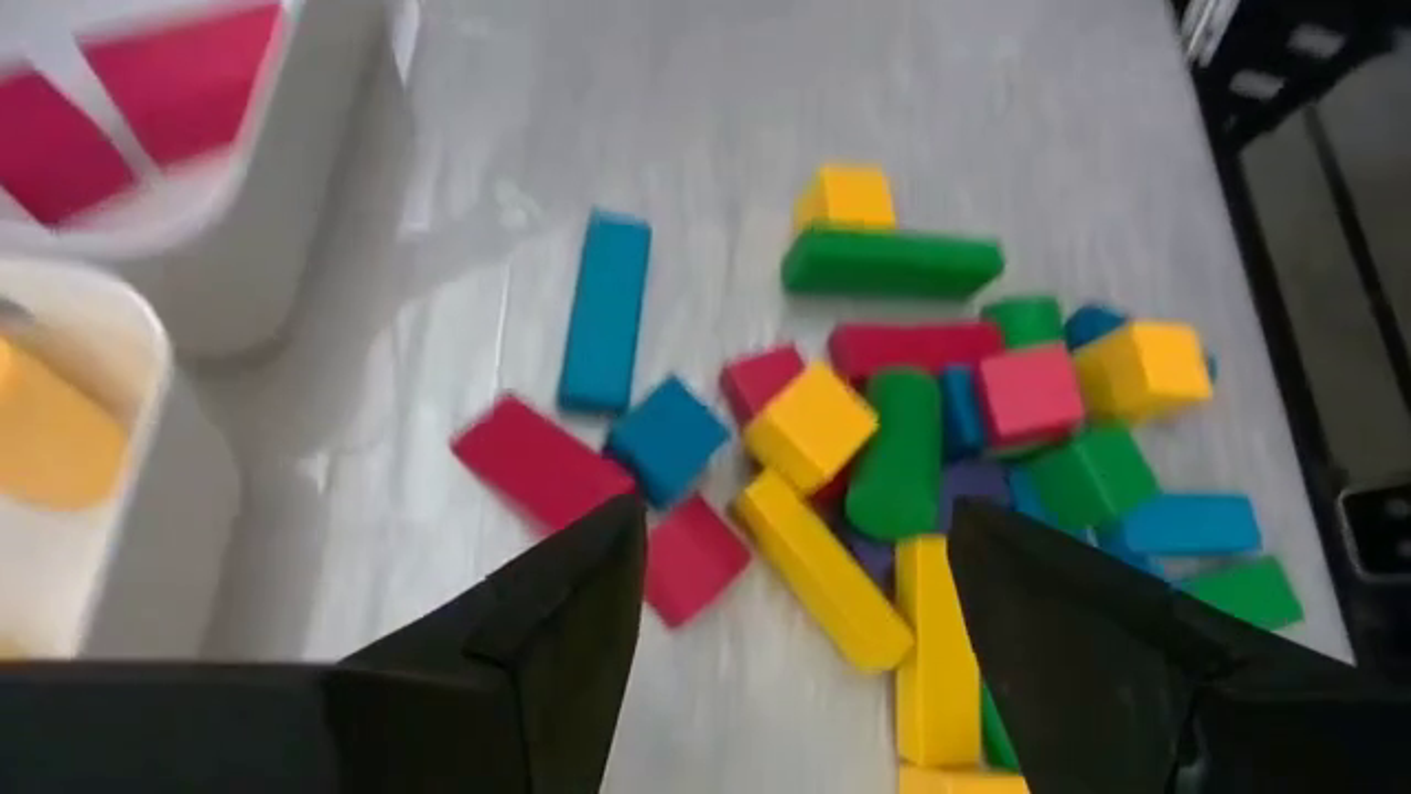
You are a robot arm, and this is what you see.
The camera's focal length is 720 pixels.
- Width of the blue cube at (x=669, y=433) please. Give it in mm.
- That'd be about 33 mm.
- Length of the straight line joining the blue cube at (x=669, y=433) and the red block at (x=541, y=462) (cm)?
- Best guess: 4 cm.
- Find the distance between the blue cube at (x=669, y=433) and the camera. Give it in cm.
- 23 cm.
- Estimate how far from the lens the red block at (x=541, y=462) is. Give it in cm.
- Estimated at 23 cm.
